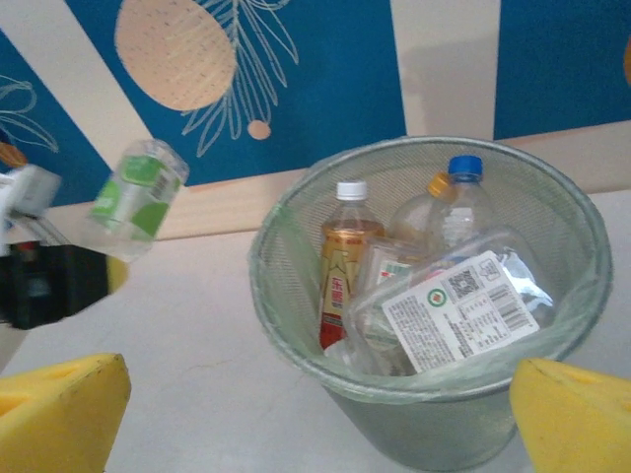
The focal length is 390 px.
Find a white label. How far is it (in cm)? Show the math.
Location: (465, 312)
Edge pixels: (402, 346), (514, 289)
Apparent size = √((514 - 402)² + (346 - 289)²) = 126 px
True size ≈ 8.5 cm
Depth = focal length × true size / apparent size = 390 × 8.5 / 126 = 26.3 cm
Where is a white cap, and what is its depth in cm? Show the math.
Location: (353, 189)
Edge pixels: (337, 190), (367, 190)
Apparent size = 367 - 337 = 30 px
True size ≈ 2.9 cm
Depth = focal length × true size / apparent size = 390 × 2.9 / 30 = 37.7 cm
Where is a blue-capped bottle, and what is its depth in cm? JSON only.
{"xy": [456, 222], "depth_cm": 34.6}
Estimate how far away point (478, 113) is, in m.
0.553
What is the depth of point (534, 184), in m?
0.328
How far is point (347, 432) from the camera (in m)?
0.475
